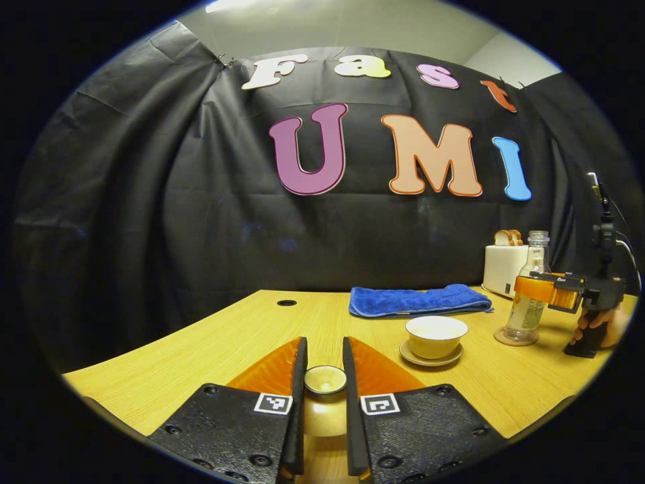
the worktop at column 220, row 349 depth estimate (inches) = 10.3
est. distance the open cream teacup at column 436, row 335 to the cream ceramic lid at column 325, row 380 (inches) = 7.1
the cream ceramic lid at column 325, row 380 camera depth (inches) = 4.0
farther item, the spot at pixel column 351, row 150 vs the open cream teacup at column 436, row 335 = spot at pixel column 351, row 150
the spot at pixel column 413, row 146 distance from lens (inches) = 21.8
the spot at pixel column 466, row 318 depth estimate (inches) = 13.9
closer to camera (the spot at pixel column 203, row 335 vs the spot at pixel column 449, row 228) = spot at pixel column 203, row 335
